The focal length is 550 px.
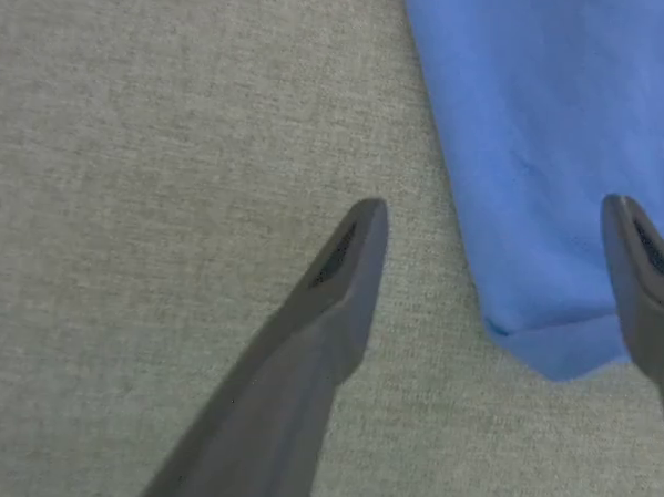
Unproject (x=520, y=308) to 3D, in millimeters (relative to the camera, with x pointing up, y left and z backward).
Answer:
(-18, -54, -156)

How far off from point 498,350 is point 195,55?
4.76 inches

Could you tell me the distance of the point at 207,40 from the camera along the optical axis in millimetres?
158

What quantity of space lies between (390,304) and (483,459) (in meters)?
0.055

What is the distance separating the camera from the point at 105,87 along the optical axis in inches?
6.22

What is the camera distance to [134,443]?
165mm

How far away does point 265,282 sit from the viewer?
0.531 ft

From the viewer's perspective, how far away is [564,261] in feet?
0.502

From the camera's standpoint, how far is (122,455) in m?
0.165

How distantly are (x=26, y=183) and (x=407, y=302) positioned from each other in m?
0.103

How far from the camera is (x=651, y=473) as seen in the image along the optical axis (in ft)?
0.538

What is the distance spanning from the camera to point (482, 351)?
0.162m

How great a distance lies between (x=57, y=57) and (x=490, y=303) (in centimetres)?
13.5

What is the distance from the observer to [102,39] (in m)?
0.158

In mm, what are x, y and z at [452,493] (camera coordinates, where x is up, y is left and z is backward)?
(-72, -35, -165)

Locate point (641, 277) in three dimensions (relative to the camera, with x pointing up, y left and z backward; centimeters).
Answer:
(-0.6, -5.7, -9.3)

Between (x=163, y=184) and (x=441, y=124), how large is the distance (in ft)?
0.255
